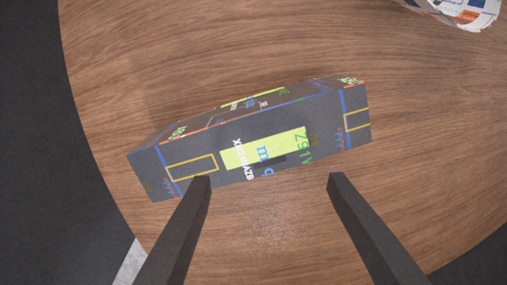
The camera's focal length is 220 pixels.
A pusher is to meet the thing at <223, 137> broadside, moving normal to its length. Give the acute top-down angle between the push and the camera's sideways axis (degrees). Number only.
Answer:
75
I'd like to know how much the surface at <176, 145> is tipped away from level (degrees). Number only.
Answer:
0
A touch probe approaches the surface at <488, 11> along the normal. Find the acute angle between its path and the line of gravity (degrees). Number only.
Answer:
77
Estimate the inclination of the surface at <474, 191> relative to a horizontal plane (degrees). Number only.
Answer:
0
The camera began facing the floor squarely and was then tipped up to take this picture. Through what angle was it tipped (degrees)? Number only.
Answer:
22
